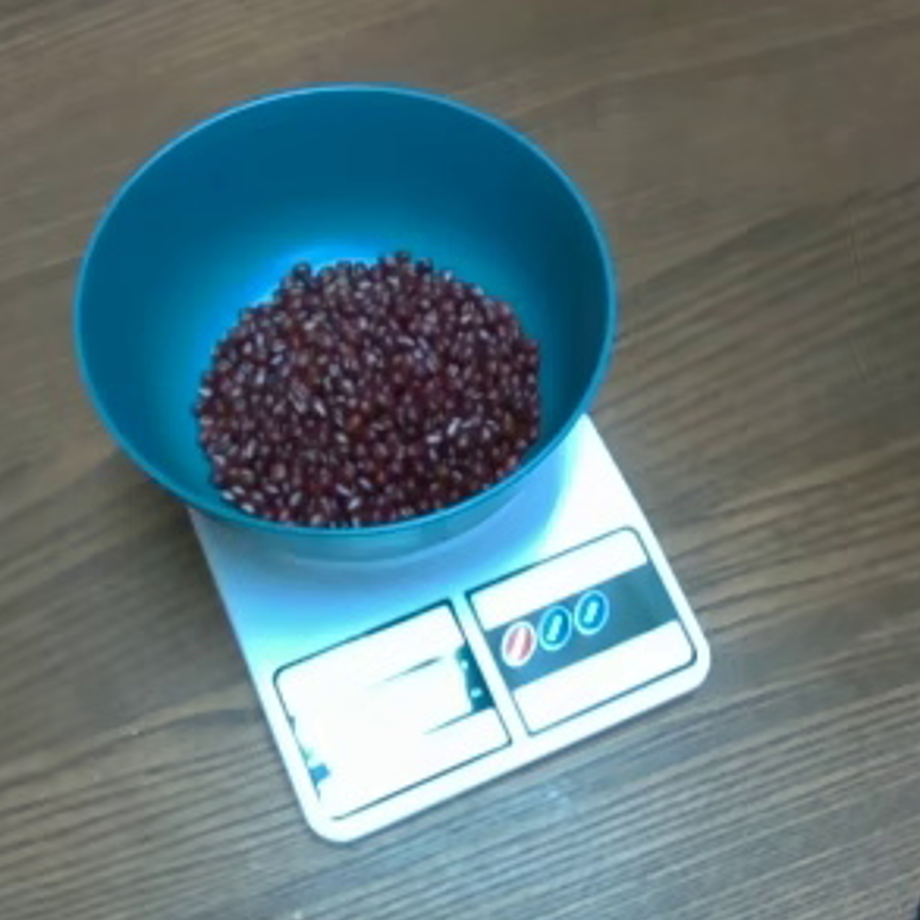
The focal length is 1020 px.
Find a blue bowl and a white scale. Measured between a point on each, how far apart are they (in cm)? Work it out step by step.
Blue bowl: at (324, 174), depth ≈ 36.8 cm
White scale: at (450, 657), depth ≈ 35.6 cm
Difference in the image plane ≈ 17.9 cm
Depth difference = 36.8 − 35.6 = 1.2 cm
Total distance = √(difference in the image plane² + depth difference²) = √(17.9² + 1.2²) = 17.9 cm
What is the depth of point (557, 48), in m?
0.496
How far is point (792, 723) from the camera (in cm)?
36.8
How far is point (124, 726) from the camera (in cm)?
36.5
